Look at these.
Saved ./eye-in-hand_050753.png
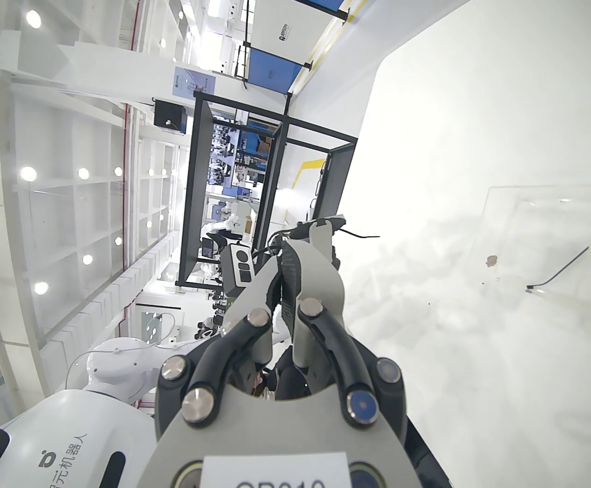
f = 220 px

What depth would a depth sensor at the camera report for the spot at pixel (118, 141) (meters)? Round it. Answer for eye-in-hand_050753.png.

Estimated at 3.7 m.

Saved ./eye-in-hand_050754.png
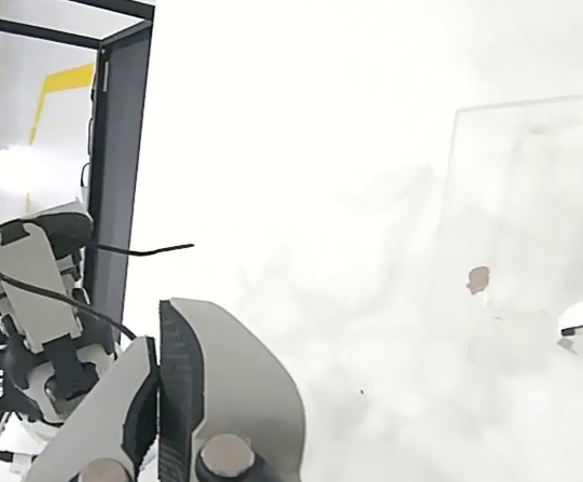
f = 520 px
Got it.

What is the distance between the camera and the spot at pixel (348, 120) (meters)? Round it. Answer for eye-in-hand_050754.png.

I'd estimate 0.3 m.

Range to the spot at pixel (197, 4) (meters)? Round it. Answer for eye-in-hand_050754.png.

It's 0.5 m away.

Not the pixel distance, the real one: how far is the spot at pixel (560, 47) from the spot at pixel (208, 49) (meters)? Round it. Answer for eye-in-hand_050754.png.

Close to 0.3 m.

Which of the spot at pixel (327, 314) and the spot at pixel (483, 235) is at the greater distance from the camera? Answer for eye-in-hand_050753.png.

The spot at pixel (483, 235) is farther.

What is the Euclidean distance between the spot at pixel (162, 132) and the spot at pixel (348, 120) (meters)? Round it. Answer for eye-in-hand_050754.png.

approx 0.3 m

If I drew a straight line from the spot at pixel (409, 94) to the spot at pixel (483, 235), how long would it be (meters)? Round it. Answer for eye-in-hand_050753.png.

About 0.3 m apart.

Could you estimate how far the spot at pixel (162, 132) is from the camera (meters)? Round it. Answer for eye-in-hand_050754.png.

Looks like 0.5 m.

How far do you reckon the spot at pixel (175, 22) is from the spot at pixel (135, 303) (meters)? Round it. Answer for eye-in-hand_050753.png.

It comes to 5.4 m.

